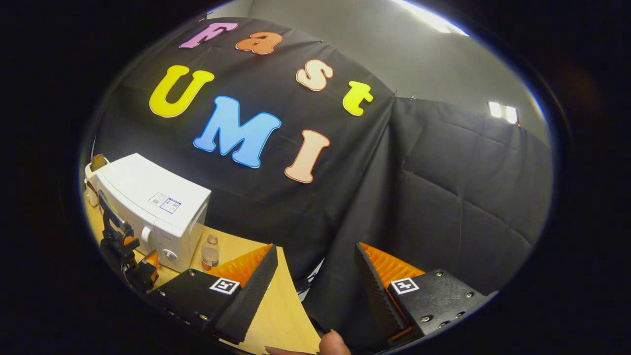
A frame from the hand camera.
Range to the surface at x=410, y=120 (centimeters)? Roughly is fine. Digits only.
78
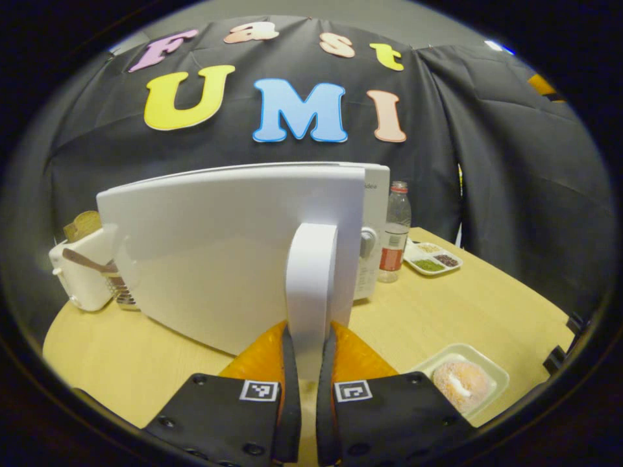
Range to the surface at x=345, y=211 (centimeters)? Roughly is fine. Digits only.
11
